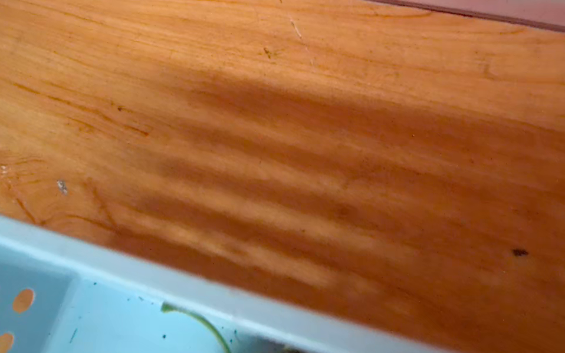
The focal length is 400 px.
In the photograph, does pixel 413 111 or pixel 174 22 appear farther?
pixel 174 22

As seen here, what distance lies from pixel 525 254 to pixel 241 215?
0.349 ft

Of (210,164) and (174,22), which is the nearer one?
(210,164)

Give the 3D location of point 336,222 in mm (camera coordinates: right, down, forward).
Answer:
(21, 16, 159)

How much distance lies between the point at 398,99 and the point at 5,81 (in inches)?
9.01

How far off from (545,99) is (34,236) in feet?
0.586

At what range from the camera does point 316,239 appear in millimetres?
158

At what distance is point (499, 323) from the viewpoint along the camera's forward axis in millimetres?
134

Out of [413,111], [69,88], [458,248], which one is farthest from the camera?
[69,88]

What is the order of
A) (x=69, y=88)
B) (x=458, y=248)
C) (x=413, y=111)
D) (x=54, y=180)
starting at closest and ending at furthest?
(x=458, y=248), (x=413, y=111), (x=54, y=180), (x=69, y=88)

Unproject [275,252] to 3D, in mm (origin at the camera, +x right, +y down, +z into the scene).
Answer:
(-3, 28, 160)

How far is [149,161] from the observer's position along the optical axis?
190mm

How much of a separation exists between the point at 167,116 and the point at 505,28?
0.162m

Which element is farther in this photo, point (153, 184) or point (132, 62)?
point (132, 62)

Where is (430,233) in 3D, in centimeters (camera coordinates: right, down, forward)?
(5.5, 1.9, 14.9)

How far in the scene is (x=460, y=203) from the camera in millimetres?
151

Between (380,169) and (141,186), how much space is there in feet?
0.357

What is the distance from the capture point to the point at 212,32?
0.696 ft

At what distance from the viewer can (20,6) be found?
0.857ft

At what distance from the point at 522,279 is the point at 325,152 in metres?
0.083

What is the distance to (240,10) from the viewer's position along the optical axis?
21.3 cm

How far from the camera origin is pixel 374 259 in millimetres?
150

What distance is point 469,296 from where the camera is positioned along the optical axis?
5.46 inches
